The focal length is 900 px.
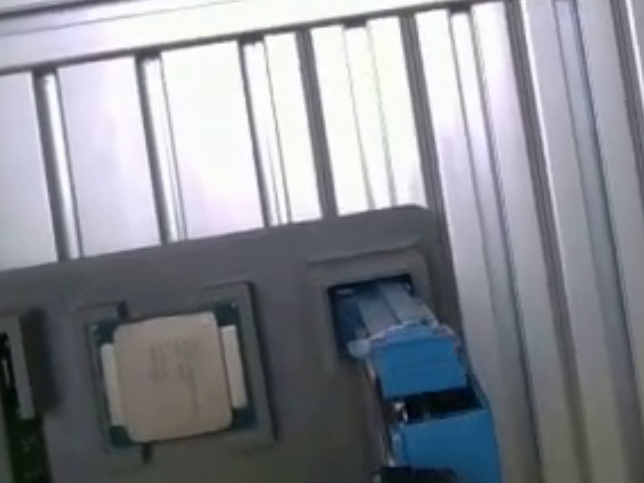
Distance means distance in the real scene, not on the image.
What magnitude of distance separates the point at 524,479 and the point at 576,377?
0.140 ft

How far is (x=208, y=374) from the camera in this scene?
320 mm

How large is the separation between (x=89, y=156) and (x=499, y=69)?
0.16 m

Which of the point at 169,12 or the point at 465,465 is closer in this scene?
the point at 465,465

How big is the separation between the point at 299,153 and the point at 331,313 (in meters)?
0.07

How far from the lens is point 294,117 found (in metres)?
0.33

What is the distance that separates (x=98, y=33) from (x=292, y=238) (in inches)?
4.17

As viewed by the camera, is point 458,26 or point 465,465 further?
point 458,26

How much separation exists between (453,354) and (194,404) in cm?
16.4

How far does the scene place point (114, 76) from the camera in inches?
13.11

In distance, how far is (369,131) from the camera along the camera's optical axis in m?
0.33

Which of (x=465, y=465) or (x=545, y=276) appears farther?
(x=545, y=276)

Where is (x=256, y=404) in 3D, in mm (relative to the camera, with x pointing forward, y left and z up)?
(325, 23, -57)

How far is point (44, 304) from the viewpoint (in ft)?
1.09

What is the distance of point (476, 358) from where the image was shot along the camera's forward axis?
0.34m

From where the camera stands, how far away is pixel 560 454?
0.34 m

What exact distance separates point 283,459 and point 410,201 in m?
0.10

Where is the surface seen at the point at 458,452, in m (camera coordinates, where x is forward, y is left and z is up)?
(0.178, -0.026, -0.040)

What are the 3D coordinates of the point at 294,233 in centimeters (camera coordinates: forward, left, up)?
(33.0, 1.0, 0.3)

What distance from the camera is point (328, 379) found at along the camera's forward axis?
13.06 inches

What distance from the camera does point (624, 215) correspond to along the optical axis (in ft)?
1.09
